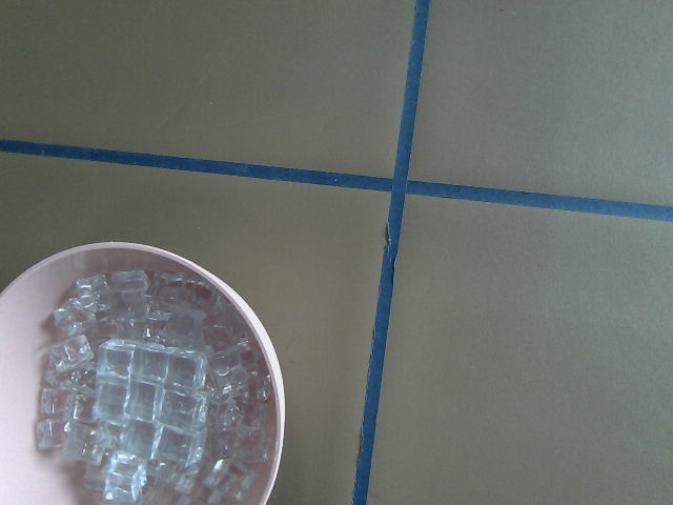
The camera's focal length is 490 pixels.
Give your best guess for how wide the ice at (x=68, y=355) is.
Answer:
2.0 cm
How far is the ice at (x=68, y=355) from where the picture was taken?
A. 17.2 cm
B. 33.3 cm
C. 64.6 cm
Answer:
B
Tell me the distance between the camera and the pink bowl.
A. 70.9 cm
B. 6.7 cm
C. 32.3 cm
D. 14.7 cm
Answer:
C
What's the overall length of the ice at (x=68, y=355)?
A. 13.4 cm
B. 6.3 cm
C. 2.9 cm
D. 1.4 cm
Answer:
C
